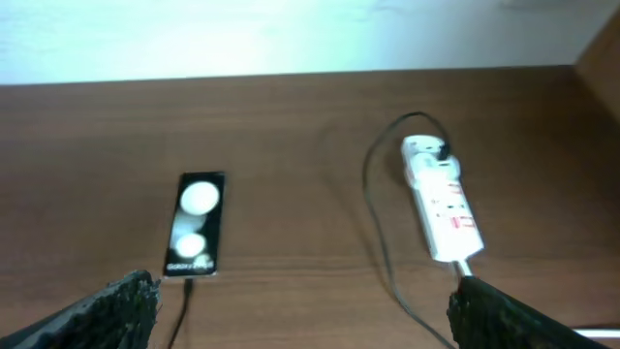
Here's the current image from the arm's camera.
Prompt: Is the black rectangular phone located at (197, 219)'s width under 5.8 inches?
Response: yes

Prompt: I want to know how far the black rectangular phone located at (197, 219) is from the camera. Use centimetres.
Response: 45.4 centimetres

